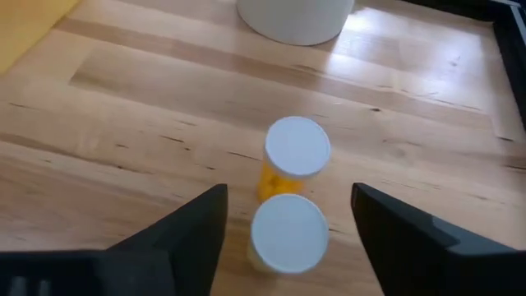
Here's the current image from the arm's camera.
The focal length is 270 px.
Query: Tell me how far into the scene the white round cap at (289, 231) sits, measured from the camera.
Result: Its depth is about 9 centimeters.
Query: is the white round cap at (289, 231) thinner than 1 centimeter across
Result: No.
